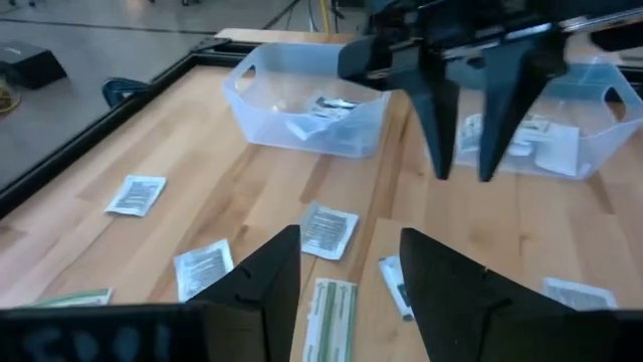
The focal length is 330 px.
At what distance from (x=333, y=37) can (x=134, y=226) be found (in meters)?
0.52

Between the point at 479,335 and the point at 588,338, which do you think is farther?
the point at 479,335

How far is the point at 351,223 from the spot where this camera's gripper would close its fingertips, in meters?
0.21

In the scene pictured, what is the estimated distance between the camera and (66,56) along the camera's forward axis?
2.91 metres

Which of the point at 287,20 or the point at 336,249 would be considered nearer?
the point at 336,249

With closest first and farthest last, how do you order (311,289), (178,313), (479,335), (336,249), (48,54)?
1. (178,313)
2. (479,335)
3. (311,289)
4. (336,249)
5. (48,54)

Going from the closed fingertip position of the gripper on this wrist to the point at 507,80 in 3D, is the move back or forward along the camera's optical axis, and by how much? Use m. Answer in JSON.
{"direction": "forward", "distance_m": 0.064}

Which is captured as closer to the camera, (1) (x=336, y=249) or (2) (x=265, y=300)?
(2) (x=265, y=300)

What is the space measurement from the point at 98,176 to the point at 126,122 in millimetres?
122

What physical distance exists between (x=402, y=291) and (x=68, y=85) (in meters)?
3.17

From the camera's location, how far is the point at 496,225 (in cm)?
31.1

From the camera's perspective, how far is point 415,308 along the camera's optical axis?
92 millimetres

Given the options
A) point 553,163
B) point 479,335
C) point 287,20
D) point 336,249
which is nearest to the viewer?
point 479,335

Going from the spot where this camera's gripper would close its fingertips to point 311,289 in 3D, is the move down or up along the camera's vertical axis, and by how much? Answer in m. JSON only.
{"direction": "down", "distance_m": 0.071}

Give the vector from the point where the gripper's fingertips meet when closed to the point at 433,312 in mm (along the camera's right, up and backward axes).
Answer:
(17, -13, 28)

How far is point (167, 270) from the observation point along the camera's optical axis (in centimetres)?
30.0

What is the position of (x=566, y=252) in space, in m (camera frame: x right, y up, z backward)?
(0.215, -0.061, -0.286)

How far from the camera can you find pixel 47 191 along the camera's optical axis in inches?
15.36

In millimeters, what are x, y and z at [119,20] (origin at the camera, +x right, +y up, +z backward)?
(-2259, 1794, -3541)

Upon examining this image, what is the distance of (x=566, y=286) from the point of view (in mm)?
264

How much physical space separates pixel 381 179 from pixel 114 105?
0.45m

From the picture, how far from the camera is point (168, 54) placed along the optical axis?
283.3cm

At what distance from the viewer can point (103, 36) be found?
10.607 ft

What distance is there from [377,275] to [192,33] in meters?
3.56

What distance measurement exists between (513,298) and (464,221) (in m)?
0.28

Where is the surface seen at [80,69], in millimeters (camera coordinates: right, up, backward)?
(-2052, 959, -2711)

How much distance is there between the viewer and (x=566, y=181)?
34.5 centimetres
